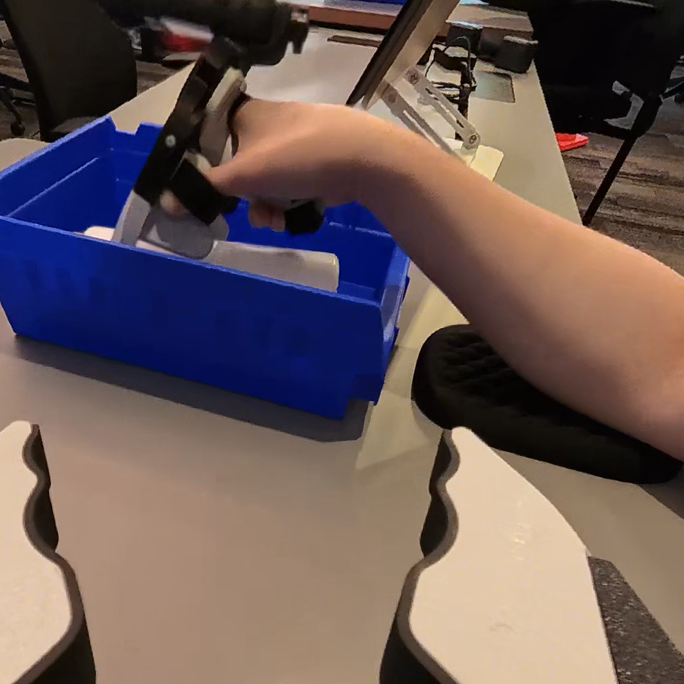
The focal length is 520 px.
the point at column 144, row 231 to the point at column 89, row 103 dist (mm):
1138
depth to the point at column 87, row 525 (mm):
258
the point at column 144, row 231 depth value (mm):
342
